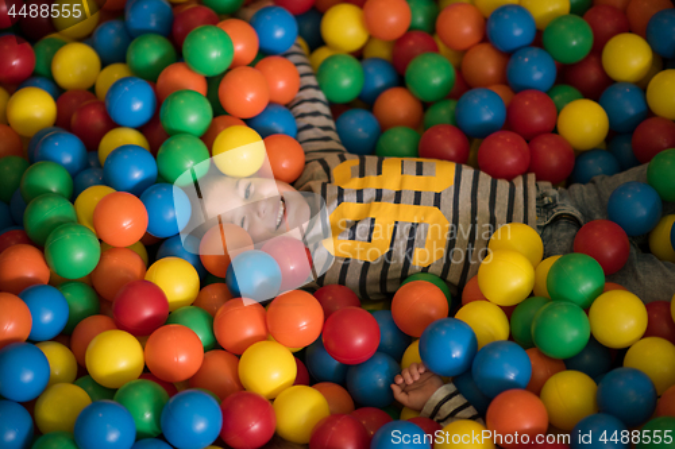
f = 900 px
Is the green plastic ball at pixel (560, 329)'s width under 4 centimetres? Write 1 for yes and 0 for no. 0
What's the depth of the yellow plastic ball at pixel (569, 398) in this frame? Close to 103.7 centimetres.
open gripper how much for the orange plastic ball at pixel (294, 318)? Just about 7.0 centimetres.
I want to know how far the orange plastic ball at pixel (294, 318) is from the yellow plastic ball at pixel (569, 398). Straight line: 34.5 centimetres.
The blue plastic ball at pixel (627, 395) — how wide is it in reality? Probably around 6.7 centimetres.
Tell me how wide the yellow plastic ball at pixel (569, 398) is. Looks like 7.0 centimetres.
